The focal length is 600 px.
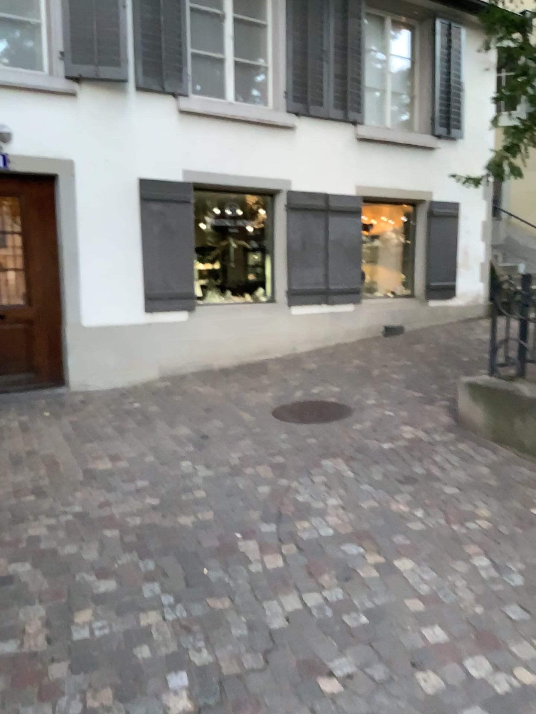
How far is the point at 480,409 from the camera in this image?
4.58 meters

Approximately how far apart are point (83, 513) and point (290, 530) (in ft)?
3.94

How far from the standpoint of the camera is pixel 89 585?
106 inches

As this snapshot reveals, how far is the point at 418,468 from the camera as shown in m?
4.11

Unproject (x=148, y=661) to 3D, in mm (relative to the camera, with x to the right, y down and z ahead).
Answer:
(-437, 1148, 2213)

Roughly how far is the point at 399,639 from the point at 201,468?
2051 mm

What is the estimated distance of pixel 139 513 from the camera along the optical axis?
3457mm

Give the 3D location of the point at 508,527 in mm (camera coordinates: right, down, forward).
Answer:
(1327, 980, 3311)

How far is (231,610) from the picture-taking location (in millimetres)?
2541

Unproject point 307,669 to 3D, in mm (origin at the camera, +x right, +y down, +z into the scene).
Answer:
(146, 1166, 2189)

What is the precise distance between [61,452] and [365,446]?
7.57 feet

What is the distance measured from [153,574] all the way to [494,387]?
2.87 meters

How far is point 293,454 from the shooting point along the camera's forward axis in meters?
4.41

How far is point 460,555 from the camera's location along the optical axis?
9.90 ft

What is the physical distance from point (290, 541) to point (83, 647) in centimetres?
120

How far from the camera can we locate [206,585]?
8.94ft

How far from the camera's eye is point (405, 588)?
8.93 feet
